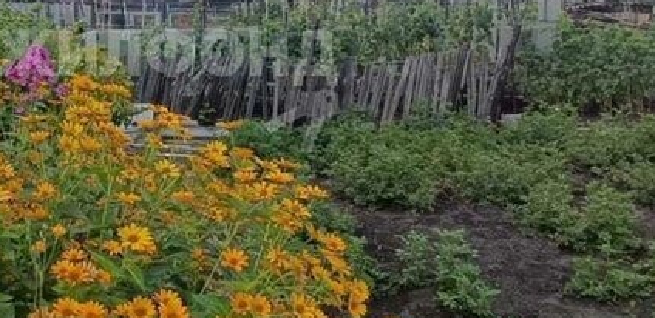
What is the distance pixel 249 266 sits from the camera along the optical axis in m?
1.73

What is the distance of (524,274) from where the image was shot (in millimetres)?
3824

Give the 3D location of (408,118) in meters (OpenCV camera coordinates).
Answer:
(0.74, -0.40, 7.63)

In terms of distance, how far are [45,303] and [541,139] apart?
6226 millimetres

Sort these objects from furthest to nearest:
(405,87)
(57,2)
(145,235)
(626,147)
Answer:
(57,2)
(405,87)
(626,147)
(145,235)

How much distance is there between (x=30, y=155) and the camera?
5.84 ft

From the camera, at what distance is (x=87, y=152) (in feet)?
5.66

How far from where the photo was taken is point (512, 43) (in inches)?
340

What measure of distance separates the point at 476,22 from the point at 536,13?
1.70 m

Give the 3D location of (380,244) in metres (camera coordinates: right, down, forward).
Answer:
(0.25, 0.45, 4.08)

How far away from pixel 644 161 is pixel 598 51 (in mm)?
3028

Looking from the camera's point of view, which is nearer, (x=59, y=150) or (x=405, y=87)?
(x=59, y=150)

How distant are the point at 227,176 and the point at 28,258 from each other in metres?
0.96

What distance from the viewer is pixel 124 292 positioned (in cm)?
141

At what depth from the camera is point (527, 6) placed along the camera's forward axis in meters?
10.4

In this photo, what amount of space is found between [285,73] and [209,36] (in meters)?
0.97

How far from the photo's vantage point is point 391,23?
8318 mm

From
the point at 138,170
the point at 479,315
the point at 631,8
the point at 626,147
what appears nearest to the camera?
the point at 138,170

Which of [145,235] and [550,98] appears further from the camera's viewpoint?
[550,98]

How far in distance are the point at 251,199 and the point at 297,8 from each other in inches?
284

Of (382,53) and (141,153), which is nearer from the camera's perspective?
(141,153)

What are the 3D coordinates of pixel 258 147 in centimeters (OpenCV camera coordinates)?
(-56, -9, 585)

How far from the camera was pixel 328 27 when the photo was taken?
8.11 metres
